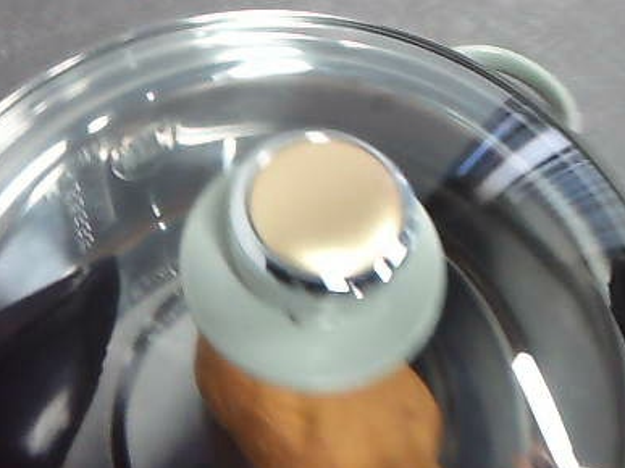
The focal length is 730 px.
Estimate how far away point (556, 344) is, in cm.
28.0
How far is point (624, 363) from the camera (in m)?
0.240
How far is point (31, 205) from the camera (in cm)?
24.5
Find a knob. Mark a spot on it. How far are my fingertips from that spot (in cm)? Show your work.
Where the fingertips would meet: pixel (368, 276), depth ~ 13.3 cm
Knob: pixel (314, 236), depth ~ 17.8 cm
Ahead = object depth - fingertip depth = 17.8 - 13.3 = 4.5 cm
Right of the fingertips ~ -1.3 cm
Down from the fingertips ~ -0.1 cm
Total distance = sqrt(ahead**2 + right**2 + down**2) = sqrt(4.5**2 + (-1.3)**2 + (-0.1)**2) = 4.7 cm
